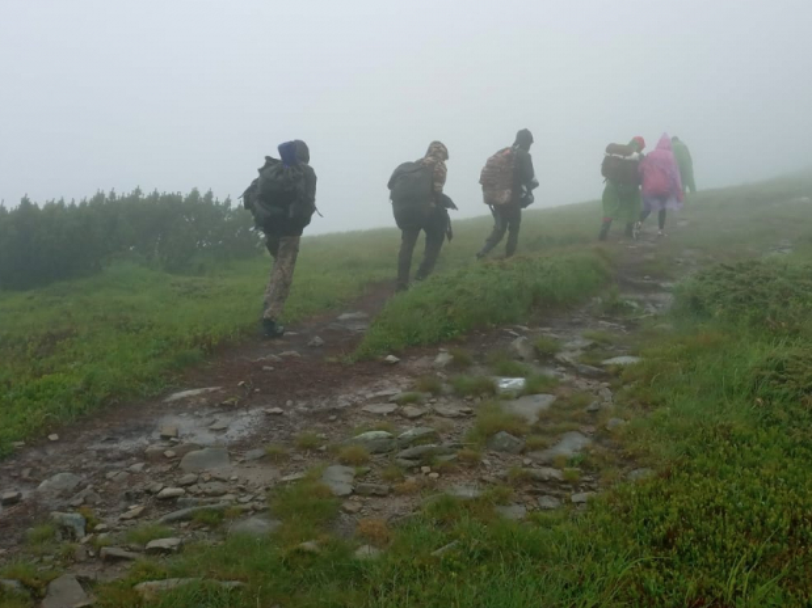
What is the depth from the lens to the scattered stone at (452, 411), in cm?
685.4
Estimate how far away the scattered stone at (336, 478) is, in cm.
539.1
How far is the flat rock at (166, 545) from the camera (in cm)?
454.7
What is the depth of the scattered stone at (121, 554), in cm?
447.3
